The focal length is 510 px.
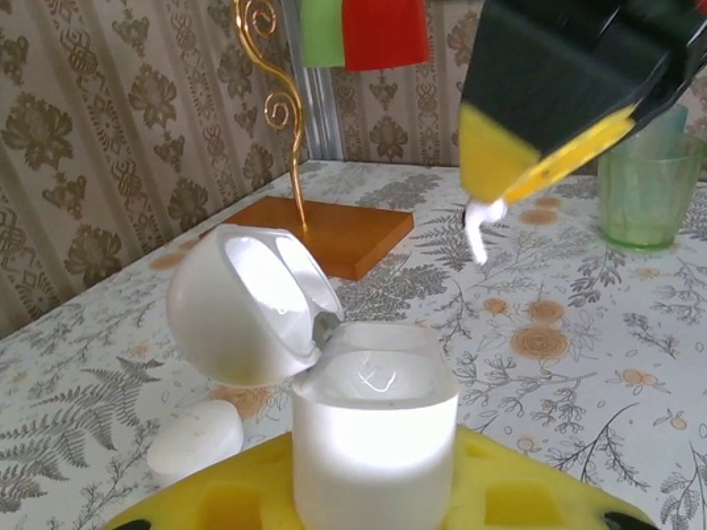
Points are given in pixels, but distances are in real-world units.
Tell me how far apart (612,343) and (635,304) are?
57 mm

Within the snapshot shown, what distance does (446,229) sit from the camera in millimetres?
553

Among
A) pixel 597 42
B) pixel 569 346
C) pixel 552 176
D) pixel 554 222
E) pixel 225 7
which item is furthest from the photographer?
pixel 225 7

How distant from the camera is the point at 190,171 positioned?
0.665 m

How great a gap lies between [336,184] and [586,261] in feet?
1.218

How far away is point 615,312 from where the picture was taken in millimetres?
388

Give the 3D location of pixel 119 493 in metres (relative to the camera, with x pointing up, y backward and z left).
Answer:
(-0.136, -0.304, 0.139)

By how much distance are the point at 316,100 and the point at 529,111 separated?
2.335 feet

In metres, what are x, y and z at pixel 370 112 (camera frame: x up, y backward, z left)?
(0.242, -0.817, -0.028)

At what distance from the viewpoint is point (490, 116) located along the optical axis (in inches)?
6.91

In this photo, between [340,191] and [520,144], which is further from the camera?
[340,191]

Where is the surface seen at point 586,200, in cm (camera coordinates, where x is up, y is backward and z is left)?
(7.2, -56.7, -26.1)

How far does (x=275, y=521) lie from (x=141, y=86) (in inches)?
24.58

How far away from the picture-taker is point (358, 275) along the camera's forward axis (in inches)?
19.07

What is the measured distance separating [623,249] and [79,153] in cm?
55.0

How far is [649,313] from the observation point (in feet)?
1.247

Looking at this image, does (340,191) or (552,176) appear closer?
(552,176)

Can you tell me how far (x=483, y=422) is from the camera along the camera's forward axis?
0.312m

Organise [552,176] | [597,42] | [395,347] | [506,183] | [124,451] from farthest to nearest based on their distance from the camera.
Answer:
[124,451] → [552,176] → [506,183] → [597,42] → [395,347]

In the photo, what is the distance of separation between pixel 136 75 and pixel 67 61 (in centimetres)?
7.7

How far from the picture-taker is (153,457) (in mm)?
294

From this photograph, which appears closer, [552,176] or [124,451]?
[552,176]

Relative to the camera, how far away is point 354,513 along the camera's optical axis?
58 mm
